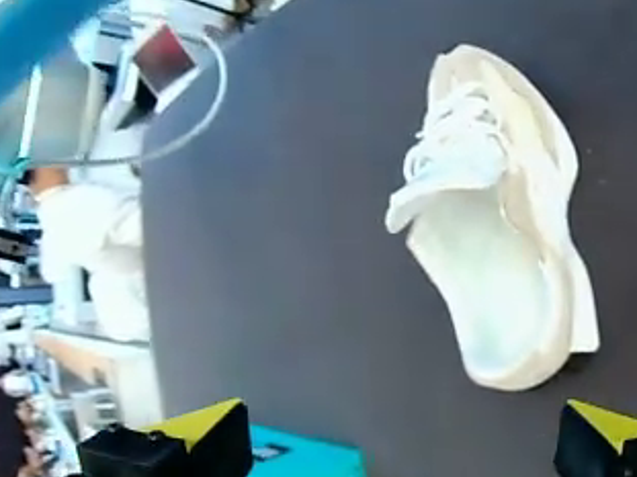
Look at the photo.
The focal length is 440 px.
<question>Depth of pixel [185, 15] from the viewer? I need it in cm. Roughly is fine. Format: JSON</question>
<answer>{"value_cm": 181}</answer>
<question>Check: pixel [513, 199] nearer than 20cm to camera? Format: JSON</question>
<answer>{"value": false}</answer>
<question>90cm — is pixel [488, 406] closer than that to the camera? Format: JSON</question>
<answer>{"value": true}</answer>
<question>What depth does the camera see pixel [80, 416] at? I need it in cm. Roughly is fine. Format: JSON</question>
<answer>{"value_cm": 210}</answer>
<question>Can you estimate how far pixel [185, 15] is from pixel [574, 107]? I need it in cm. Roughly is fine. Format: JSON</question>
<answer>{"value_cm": 198}</answer>
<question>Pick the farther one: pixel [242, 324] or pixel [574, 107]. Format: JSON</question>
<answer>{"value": "pixel [242, 324]"}</answer>
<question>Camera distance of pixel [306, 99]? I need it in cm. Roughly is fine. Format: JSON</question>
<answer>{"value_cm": 56}</answer>
